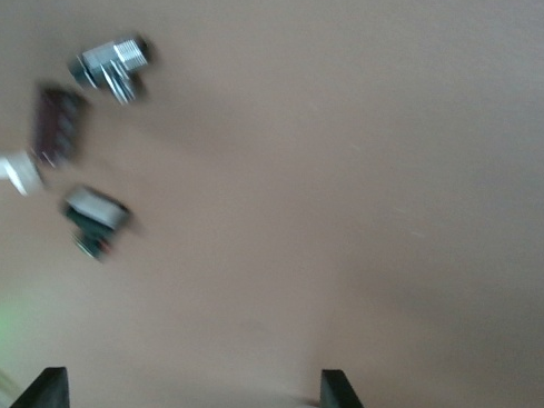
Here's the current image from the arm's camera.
Moving the silver fitting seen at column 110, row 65 away from the photo's centre by pulling: which side is the puller on, left or right?
left
From the camera's point of view, which way should the gripper move to get away from the silver fitting, right or left?
right
